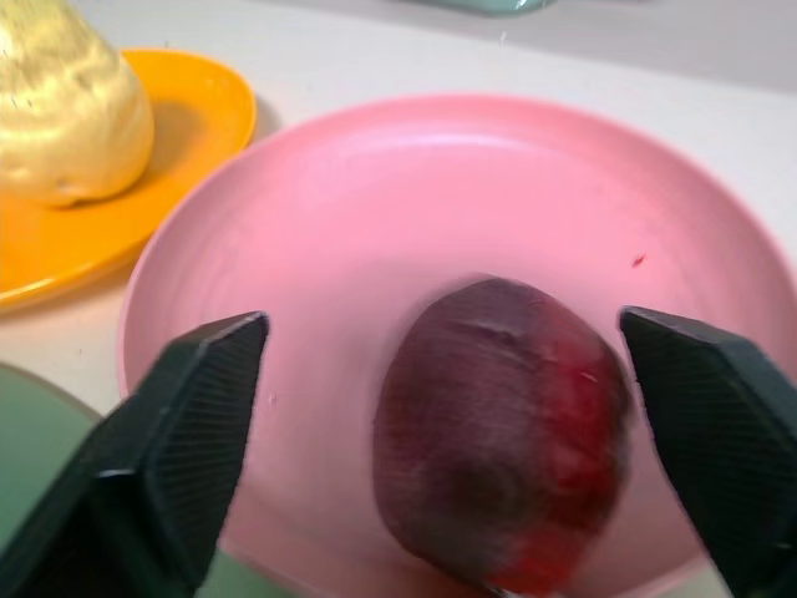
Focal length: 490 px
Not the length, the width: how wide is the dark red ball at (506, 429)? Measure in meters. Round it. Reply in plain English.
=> The physical width of the dark red ball at (506, 429) comes out to 0.05 m.
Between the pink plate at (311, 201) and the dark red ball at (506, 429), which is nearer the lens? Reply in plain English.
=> The nearer to the camera, of the dark red ball at (506, 429) and the pink plate at (311, 201), is the dark red ball.
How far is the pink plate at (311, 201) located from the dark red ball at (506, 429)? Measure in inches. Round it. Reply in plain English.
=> The vector from the pink plate at (311, 201) to the dark red ball at (506, 429) has a length of 5 in.
